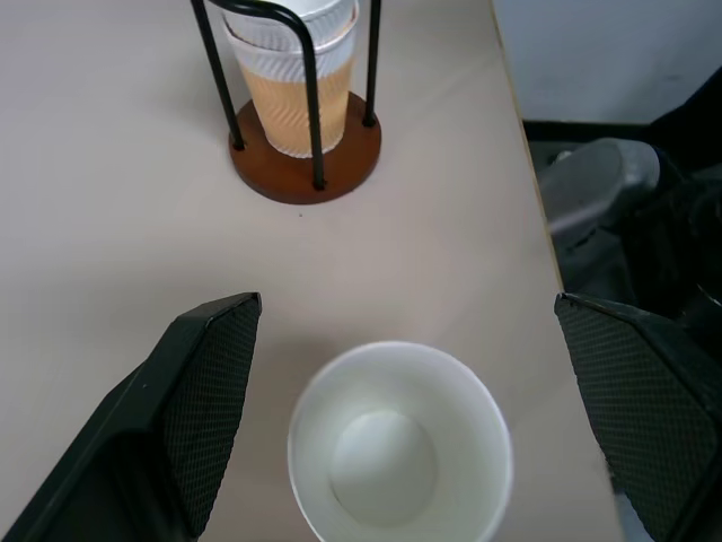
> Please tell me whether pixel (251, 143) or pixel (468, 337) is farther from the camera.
I'd go with pixel (251, 143).
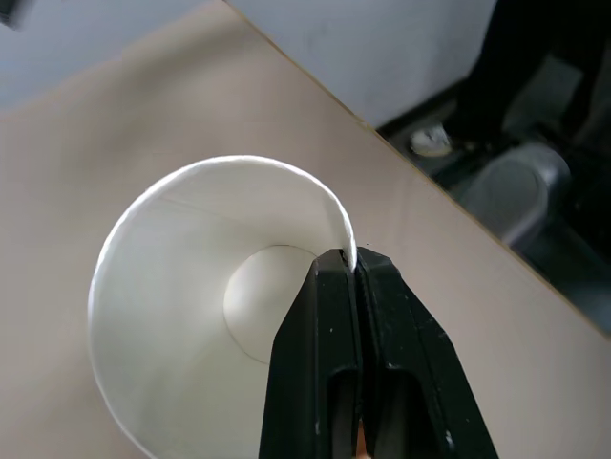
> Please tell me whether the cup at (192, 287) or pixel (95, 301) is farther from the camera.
I'd go with the cup at (192, 287).
